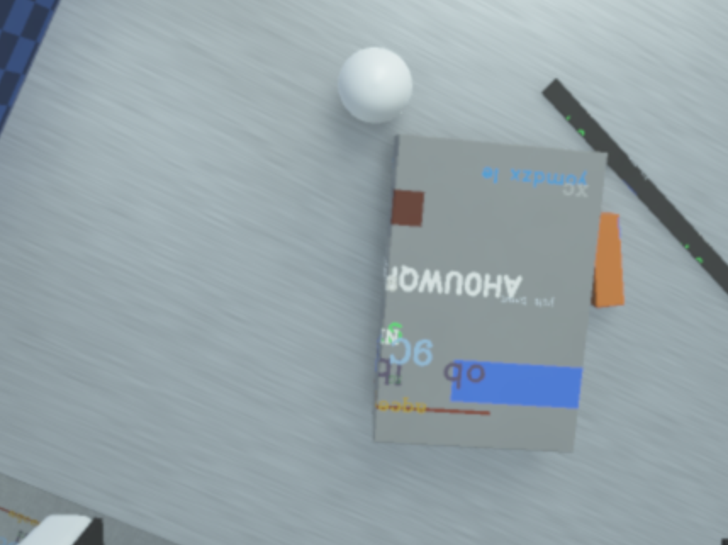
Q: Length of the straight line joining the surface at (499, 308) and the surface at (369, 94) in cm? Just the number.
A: 13.0
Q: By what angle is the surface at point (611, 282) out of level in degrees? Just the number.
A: 0
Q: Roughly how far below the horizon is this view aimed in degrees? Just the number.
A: 81
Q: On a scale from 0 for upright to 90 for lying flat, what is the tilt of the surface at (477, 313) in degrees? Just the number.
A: 90
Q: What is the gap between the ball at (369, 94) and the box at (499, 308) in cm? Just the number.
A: 0.9
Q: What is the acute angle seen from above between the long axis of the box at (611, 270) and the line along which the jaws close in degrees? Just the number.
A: 82
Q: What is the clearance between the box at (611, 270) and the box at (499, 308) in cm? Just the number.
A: 0.4
